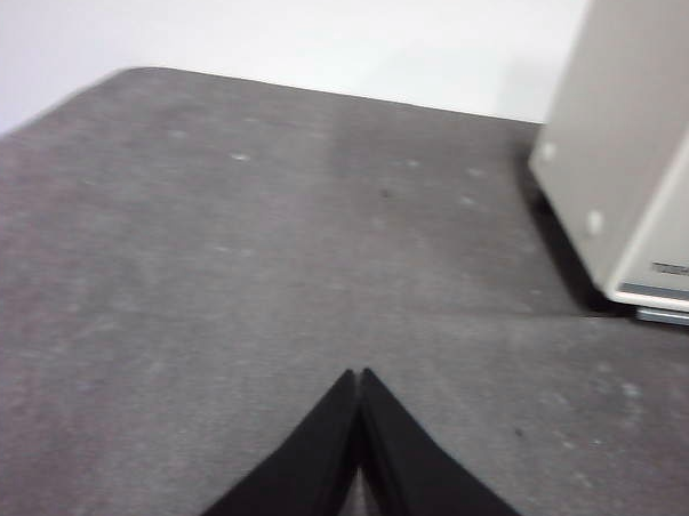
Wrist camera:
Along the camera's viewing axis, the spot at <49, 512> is 8.1 in out.
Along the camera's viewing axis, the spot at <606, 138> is 13.8 in out.
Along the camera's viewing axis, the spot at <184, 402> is 10.2 in out.
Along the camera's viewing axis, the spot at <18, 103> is 29.0 in out.
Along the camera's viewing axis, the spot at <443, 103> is 28.1 in out.
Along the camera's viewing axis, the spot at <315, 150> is 21.4 in out.
